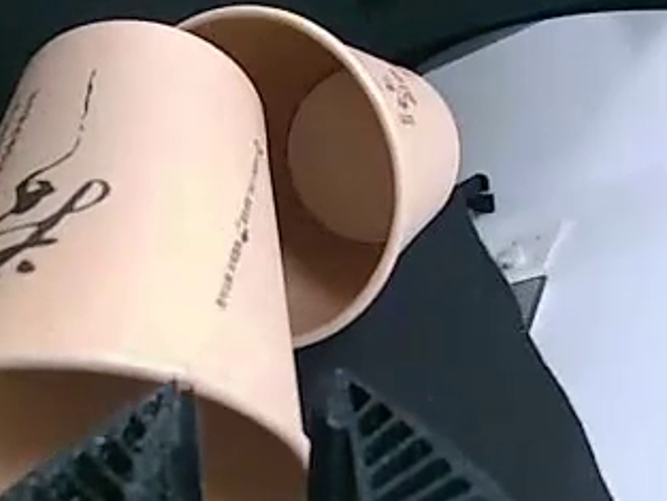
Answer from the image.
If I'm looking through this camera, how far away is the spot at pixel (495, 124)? 187 cm
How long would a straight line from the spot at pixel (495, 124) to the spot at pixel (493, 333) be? 155 cm
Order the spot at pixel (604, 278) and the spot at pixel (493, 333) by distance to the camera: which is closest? the spot at pixel (493, 333)
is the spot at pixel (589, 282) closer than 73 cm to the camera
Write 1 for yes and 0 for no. 0
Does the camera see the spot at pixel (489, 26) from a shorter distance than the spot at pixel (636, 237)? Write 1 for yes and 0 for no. 1
